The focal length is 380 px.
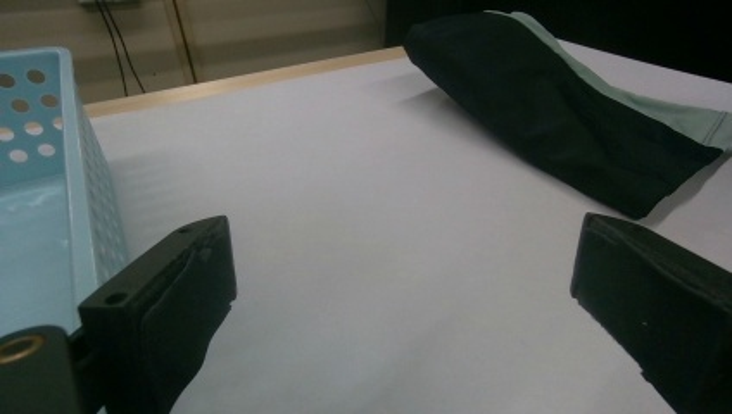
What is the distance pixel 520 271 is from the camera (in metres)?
0.207

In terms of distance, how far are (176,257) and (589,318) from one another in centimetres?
19.1

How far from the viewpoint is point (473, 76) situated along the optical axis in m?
0.321

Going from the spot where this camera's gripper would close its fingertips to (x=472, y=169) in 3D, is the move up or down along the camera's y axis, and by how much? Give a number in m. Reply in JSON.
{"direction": "up", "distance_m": 0.034}

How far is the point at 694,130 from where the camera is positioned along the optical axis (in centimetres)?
30.9

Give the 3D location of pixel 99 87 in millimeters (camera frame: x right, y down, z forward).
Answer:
(-857, -384, 1194)

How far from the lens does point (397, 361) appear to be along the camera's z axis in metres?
0.163

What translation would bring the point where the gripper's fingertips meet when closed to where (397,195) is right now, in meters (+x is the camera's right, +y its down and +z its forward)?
(0.012, -0.014, 0.145)

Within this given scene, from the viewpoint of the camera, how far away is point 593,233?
8.4cm

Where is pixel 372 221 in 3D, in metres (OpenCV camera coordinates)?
(0.005, 0.010, 0.237)

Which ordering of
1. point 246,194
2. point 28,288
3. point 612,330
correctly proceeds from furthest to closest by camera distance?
point 246,194 → point 28,288 → point 612,330

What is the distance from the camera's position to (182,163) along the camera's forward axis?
0.928ft

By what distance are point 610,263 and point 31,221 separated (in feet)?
0.962

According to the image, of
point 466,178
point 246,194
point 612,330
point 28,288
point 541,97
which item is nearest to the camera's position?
point 612,330

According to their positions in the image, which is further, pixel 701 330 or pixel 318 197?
pixel 318 197

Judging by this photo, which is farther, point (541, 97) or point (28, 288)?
point (541, 97)

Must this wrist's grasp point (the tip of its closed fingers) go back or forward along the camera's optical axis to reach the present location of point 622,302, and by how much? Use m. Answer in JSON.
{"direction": "back", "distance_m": 0.035}

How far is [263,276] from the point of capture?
0.653 ft

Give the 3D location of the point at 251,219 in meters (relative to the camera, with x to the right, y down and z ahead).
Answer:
(-0.071, 0.009, 0.235)

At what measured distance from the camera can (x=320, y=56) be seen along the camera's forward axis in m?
1.671

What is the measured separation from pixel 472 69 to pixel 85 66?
1.304 meters

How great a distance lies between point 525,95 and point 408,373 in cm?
24.8

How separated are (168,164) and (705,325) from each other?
30.5 centimetres

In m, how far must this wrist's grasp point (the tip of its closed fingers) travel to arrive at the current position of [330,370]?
0.083

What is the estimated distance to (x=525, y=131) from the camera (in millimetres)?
296

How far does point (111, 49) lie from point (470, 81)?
1283 mm
